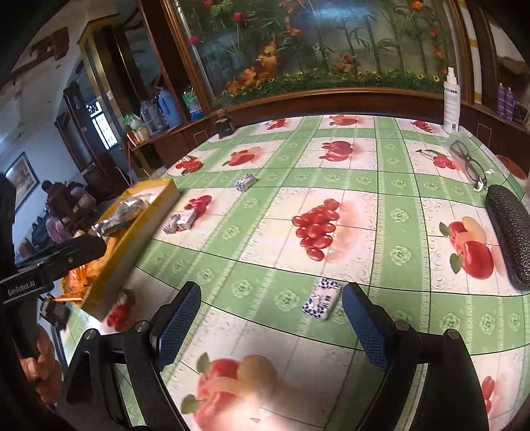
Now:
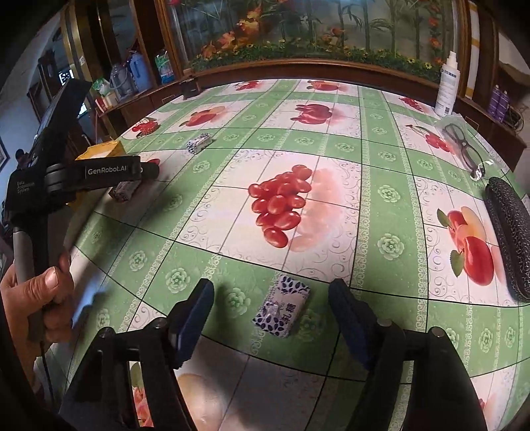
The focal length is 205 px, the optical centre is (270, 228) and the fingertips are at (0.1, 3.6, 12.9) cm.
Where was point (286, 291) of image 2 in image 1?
[324, 287]
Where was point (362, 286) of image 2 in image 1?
[379, 284]
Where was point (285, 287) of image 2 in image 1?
[323, 285]
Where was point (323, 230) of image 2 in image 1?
[349, 247]
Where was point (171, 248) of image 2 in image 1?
[234, 266]
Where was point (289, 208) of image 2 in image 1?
[323, 232]
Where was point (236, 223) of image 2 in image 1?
[285, 246]
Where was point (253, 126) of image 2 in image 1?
[289, 166]
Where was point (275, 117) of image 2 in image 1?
[306, 157]
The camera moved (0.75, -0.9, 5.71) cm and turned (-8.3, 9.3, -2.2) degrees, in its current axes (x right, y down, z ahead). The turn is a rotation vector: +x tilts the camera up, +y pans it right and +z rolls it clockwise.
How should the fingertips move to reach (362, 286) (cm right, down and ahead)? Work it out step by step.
In image 1: (379, 284)
Lens distortion: too large to triangulate
Estimated depth ~ 11.9 cm
Right of the camera ~ 6.0 cm
Down from the camera ~ 3.7 cm
From the fingertips = (right, down, depth) - fingertips = (6.0, 3.7, 11.9) - (0.1, 3.6, 12.9) = (5.9, 0.1, -1.0) cm
If I closed now, would that point be between the fingertips? no
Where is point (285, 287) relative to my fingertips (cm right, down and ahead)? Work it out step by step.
In image 1: (323, 285)
Lens distortion: too large to triangulate
Estimated depth ~ 11.1 cm
Right of the camera = (x - centre x) * depth / focal length = (285 - 270) * 11.1 / 205 = 0.8 cm
Down from the camera = (y - centre y) * depth / focal length = (287 - 228) * 11.1 / 205 = 3.2 cm
From the fingertips = (right, down, depth) - fingertips = (0.8, 3.2, 11.1) - (0.1, 3.6, 12.9) = (0.7, -0.4, -1.8) cm
If I closed now, would that point be between the fingertips? yes
